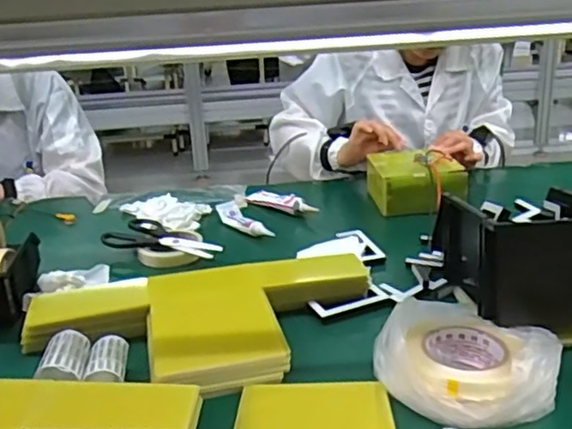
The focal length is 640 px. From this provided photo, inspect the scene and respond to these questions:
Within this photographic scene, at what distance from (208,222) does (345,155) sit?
28.6 centimetres

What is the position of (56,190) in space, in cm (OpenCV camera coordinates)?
(-47.0, -5.0, 130.9)

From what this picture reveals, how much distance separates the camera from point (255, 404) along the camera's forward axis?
0.641 metres

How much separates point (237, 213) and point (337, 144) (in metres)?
0.271

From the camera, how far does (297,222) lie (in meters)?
1.116

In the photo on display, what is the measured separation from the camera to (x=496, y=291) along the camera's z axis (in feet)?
2.244

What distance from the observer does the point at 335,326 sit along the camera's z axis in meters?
0.793

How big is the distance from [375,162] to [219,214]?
0.950 feet

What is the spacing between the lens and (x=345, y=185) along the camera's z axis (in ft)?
4.133

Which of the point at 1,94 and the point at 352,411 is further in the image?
the point at 1,94

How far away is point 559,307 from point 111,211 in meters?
0.777

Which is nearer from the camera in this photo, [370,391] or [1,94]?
[370,391]

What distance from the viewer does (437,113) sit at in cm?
130.9

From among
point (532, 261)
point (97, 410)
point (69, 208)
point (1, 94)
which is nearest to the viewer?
point (97, 410)

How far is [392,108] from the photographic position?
1308mm

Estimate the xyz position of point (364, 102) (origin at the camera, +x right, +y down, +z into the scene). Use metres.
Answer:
(0.161, -0.228, 1.303)

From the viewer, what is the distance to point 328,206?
126.7 centimetres

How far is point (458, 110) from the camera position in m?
1.314

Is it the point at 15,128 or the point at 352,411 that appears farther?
the point at 15,128

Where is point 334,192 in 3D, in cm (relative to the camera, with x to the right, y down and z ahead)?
(9.6, -4.3, 126.3)

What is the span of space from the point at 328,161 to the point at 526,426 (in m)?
0.719

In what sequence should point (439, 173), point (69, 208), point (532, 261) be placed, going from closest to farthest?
point (532, 261) → point (439, 173) → point (69, 208)

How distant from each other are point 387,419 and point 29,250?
22.30 inches
